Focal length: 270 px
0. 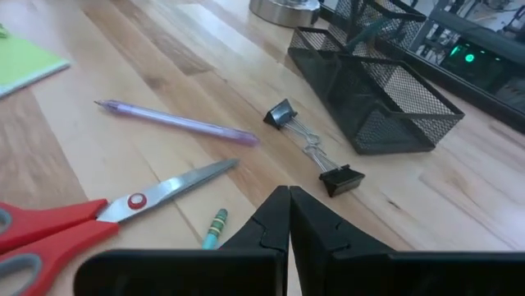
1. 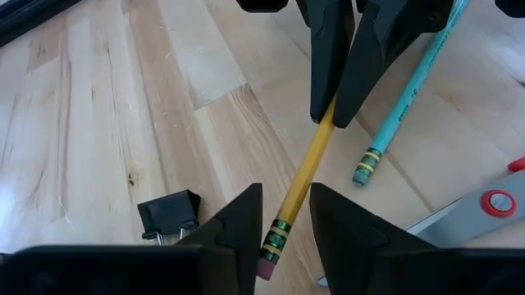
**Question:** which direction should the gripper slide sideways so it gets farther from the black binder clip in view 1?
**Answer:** right

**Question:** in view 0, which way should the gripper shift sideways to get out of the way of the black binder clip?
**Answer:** left

